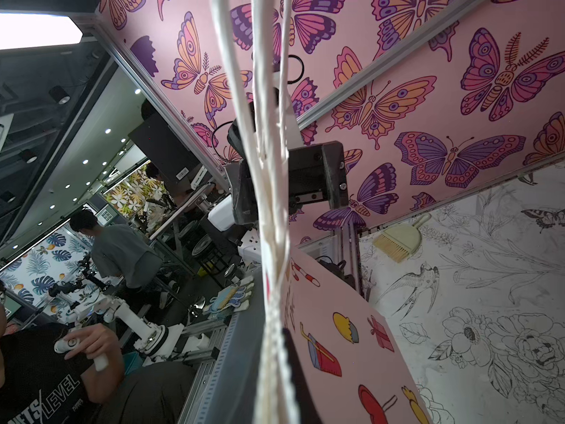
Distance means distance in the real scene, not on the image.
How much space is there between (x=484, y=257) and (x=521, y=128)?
1.103 ft

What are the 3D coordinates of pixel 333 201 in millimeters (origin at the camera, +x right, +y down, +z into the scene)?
(51, -10, 245)

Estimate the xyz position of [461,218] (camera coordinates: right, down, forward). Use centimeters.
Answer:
(44.0, 1.4, 60.9)

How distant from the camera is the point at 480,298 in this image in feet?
1.545

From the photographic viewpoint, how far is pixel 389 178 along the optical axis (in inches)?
29.04

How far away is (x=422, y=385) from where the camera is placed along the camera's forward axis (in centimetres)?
43.2

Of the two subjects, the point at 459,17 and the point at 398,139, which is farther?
the point at 398,139

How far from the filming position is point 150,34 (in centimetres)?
63.4

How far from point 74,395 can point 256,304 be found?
0.623 metres

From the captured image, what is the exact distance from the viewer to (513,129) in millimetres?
609

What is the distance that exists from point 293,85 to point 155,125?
53.5 centimetres

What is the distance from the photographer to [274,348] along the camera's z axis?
7.7 cm

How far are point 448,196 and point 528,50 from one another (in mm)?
349

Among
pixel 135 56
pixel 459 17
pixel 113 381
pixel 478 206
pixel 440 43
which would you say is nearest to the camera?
pixel 459 17

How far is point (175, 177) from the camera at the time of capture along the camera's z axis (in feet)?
2.989

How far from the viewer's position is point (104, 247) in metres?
2.234

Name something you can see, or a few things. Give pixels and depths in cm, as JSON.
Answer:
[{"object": "small brush", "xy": [398, 242], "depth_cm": 67.6}]

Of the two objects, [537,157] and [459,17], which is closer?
[459,17]
